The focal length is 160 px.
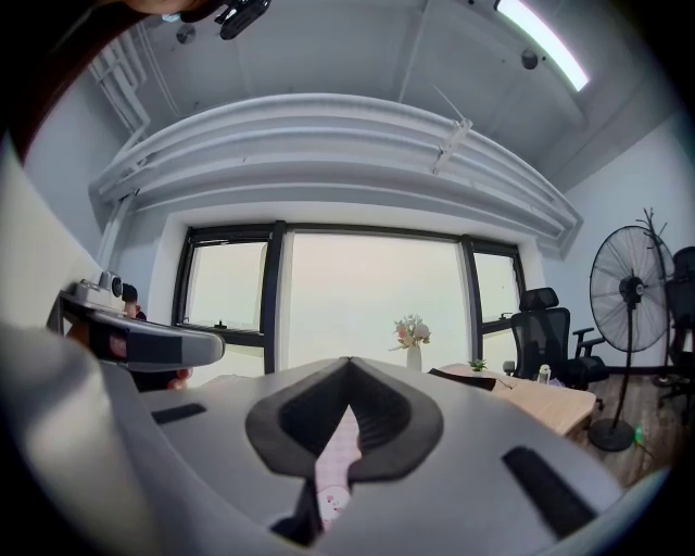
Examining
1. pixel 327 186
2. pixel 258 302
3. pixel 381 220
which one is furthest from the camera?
pixel 381 220

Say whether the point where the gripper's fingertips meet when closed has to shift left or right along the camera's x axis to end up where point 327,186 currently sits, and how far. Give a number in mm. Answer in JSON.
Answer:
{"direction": "left", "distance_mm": 161}

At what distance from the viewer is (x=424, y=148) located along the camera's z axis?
0.807 meters

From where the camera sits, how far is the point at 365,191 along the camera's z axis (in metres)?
1.068

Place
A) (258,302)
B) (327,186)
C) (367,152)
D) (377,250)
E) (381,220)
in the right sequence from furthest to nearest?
1. (377,250)
2. (381,220)
3. (258,302)
4. (327,186)
5. (367,152)

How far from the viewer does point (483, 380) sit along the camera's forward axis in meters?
0.535

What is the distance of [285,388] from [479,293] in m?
1.740

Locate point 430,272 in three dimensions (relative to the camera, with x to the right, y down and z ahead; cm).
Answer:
(70.5, -4.9, 138.1)

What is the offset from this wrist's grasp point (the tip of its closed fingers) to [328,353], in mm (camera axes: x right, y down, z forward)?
(-163, 503, 1021)

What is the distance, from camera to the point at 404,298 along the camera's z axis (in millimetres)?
1292

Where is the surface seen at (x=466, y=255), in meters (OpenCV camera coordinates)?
(1.106, -0.210, 1.385)

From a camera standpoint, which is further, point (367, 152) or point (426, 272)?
point (426, 272)

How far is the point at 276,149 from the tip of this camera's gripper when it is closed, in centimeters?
111.7

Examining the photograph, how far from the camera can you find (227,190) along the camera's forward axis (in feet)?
3.102

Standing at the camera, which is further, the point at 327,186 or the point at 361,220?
the point at 361,220

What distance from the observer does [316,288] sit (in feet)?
4.022

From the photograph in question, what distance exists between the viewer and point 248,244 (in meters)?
1.205

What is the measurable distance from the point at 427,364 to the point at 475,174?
4.969 feet

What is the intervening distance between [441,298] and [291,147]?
5.177 ft

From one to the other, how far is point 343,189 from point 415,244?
80.1 centimetres

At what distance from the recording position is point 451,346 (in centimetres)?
124.4

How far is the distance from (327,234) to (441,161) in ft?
3.259

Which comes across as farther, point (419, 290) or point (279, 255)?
point (419, 290)

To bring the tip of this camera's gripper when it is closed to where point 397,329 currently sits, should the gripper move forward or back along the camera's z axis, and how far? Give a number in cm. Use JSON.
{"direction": "forward", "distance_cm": 64.1}

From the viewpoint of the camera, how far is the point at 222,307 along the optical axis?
3.607 ft

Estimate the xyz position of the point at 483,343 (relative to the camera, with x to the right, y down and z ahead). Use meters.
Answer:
(1.266, 0.636, 1.255)

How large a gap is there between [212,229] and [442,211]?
193.9 centimetres
